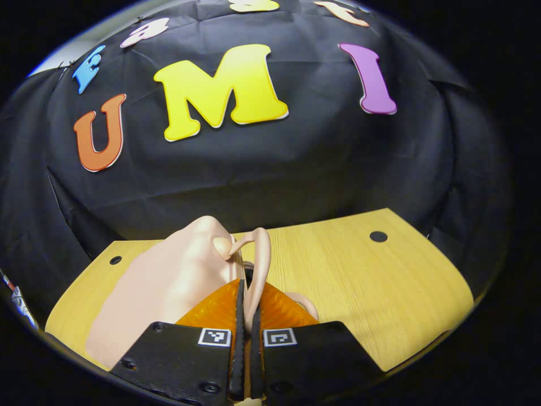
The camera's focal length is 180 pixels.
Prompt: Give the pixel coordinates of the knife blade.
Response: There isn't a knife blade in this view.

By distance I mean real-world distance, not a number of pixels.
Prompt: So how far is the spot at pixel [191, 220] from the spot at pixel [322, 175]?
Response: 404 millimetres.

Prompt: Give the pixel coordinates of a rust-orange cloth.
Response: I can't find the rust-orange cloth in this picture.

Prompt: For the spot at pixel [311, 104] and the table at [372, 287], which is farther from the camera?
Response: The spot at pixel [311, 104].

Prompt: Find the distance between the spot at pixel [350, 294] and the spot at pixel [111, 193].
Response: 763 millimetres.

